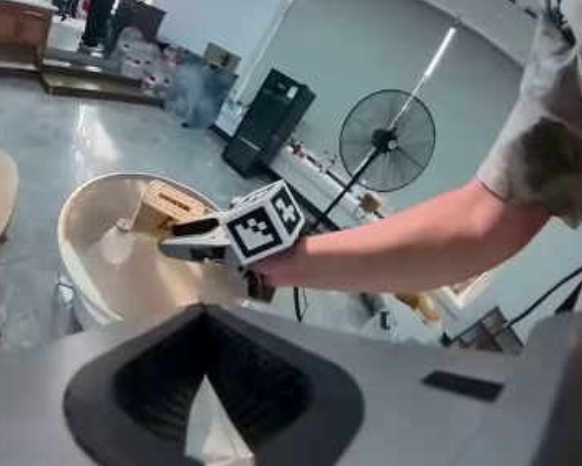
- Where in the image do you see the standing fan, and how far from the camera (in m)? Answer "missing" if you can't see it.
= column 385, row 139, 1.91 metres
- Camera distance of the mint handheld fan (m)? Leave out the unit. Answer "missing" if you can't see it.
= missing
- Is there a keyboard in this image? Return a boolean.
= False
